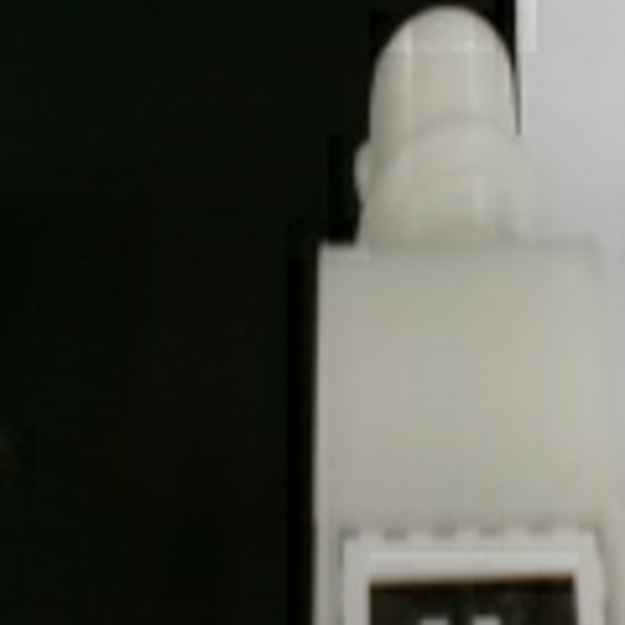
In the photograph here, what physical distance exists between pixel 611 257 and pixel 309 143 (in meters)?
0.050

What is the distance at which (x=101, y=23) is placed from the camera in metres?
0.150

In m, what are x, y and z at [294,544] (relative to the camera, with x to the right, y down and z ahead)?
(-0.002, 0.018, 0.114)

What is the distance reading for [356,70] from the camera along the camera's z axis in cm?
14.1

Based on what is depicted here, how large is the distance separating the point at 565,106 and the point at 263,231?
52 millimetres

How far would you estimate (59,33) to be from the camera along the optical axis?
0.150m

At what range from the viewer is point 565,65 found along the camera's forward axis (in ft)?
0.451

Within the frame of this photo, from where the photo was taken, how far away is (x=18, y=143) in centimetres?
14.3

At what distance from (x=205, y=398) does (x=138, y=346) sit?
0.039 feet

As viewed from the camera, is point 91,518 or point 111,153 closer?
point 91,518

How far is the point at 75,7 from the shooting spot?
15.2 centimetres

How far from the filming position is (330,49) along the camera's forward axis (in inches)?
5.65

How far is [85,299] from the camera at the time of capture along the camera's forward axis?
0.131 metres

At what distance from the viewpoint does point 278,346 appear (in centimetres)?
12.4

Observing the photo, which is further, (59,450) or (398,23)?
(398,23)

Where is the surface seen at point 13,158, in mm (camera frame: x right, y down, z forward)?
(-48, -14, 142)

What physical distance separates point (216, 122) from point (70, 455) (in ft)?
0.128

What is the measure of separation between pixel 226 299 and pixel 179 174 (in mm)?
17

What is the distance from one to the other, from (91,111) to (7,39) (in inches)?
0.74

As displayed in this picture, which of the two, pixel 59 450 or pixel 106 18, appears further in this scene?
pixel 106 18

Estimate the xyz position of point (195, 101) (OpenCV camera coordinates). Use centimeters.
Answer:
(-1.9, -2.0, 14.2)
